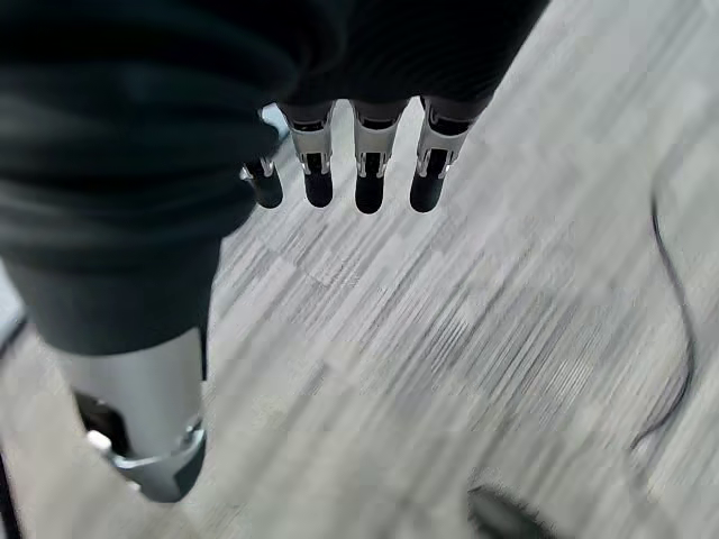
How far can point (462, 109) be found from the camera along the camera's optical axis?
0.113 m

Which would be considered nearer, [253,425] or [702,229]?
[702,229]

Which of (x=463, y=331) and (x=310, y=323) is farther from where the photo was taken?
(x=310, y=323)

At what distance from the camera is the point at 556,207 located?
743 mm

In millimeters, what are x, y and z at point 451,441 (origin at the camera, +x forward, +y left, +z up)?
(675, -202, -292)

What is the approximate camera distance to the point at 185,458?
78 millimetres

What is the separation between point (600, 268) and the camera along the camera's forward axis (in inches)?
26.86

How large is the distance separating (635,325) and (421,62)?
754 millimetres

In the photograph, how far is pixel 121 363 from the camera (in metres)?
0.061

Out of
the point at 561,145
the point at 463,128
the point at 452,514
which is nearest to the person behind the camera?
the point at 463,128

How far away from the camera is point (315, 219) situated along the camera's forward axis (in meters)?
0.987

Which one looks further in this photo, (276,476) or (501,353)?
(276,476)

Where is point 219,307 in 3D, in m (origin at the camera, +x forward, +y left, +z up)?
(1.019, 0.358, -0.056)

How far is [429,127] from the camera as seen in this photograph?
13.5 cm

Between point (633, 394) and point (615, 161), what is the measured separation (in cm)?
46.2

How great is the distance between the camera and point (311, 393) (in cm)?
81.8

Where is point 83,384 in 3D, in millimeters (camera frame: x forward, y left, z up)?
(62, 46, -17)

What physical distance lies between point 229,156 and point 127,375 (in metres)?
0.042

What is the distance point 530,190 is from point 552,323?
0.297m

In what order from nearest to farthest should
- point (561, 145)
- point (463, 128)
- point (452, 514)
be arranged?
point (463, 128) < point (452, 514) < point (561, 145)

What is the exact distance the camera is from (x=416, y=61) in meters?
0.083

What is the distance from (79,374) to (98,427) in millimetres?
12

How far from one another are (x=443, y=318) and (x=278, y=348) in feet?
1.349
